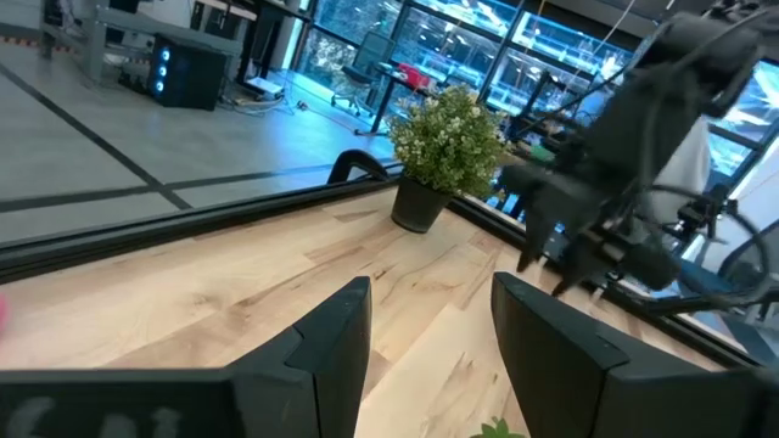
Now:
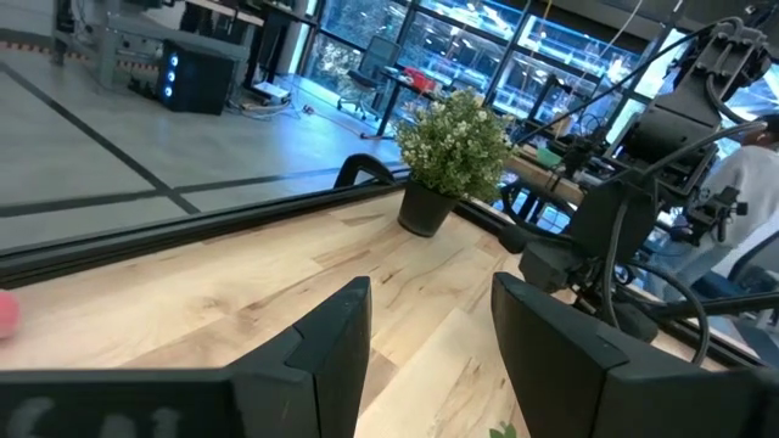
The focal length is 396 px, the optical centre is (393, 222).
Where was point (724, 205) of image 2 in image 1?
[715, 202]
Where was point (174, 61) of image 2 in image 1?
[166, 55]
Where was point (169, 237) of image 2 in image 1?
[160, 233]
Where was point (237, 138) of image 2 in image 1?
[230, 133]
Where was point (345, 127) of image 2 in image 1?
[339, 123]
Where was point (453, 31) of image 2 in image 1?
[447, 27]
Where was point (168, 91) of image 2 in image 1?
[160, 86]
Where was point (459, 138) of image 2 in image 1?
[453, 134]
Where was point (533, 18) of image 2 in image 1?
[528, 15]
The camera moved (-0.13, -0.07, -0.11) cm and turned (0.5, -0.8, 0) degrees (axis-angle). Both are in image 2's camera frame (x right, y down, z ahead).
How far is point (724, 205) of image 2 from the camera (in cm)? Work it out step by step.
Same point in image 1: (715, 202)
Lens distortion: small
With the camera's turn undone = (715, 202) rotated by (-0.5, 0.8, 0) degrees = (724, 205)
Disparity in x = 724 - 724 = 0 px, too small to triangulate
Depth ≈ 161.3 cm
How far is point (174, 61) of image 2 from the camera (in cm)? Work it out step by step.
Same point in image 1: (166, 55)
Lens distortion: small
With the camera's turn undone = (166, 55) rotated by (-0.5, 0.8, 0) degrees = (174, 60)
Disparity in y = 60 - 61 = -1 px, too small to triangulate
Depth ≈ 284.2 cm
